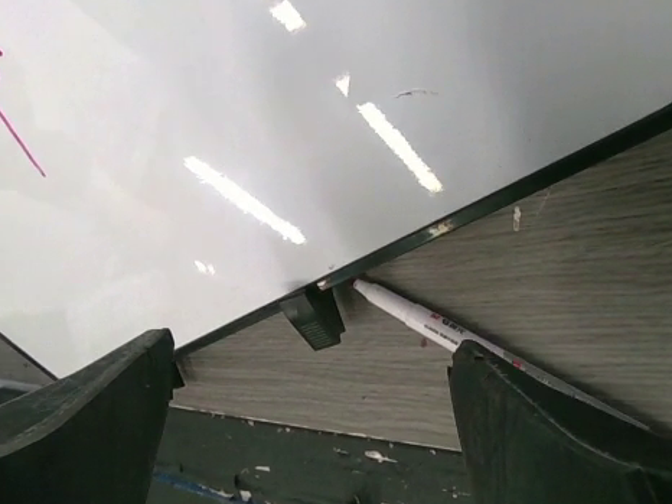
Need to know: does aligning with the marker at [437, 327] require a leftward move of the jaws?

no

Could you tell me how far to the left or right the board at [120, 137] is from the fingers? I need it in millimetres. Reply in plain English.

The lateral shift required before the jaws line up with the board at [120, 137] is 71mm left.

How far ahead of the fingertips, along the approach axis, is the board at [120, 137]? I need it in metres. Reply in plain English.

Along where the gripper points, the separation between its tips and the board at [120, 137] is 0.092m.

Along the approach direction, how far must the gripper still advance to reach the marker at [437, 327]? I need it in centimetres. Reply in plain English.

The marker at [437, 327] lies ahead of the gripper tips, along the gripper axis, by 4.9cm.

